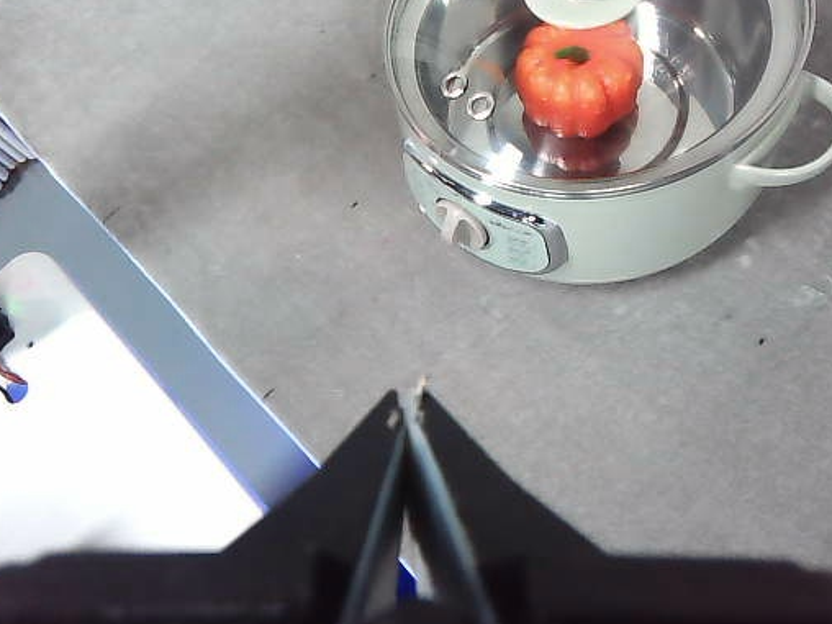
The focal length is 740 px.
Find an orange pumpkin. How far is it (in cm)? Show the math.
Location: (578, 76)
Endpoints: (516, 83), (641, 77)
Size in the image = √((641 − 516)² + (83 − 77)²) = 125 px
Real size ≈ 7.5 cm
Distance = focal length × real size ÷ size in the image = 740 × 7.5 ÷ 125 = 44.4 cm
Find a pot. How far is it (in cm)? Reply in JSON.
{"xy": [719, 22], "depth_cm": 46.7}
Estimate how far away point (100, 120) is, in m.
0.66
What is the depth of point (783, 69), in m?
0.39
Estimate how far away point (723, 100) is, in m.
0.48
